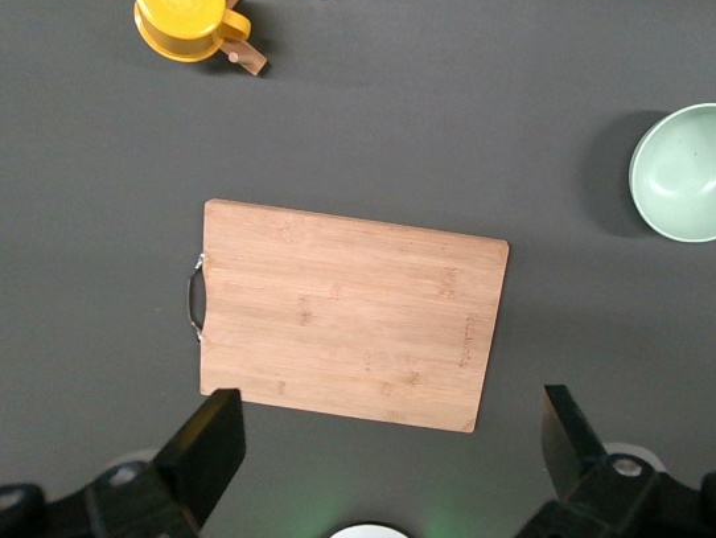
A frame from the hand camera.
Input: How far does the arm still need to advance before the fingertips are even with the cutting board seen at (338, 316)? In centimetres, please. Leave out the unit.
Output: 40.3
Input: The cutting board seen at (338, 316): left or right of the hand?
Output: left
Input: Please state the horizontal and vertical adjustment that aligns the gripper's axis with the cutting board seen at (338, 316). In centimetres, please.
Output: left by 8.9, down by 7.4
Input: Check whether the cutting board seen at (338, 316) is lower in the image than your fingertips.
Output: no
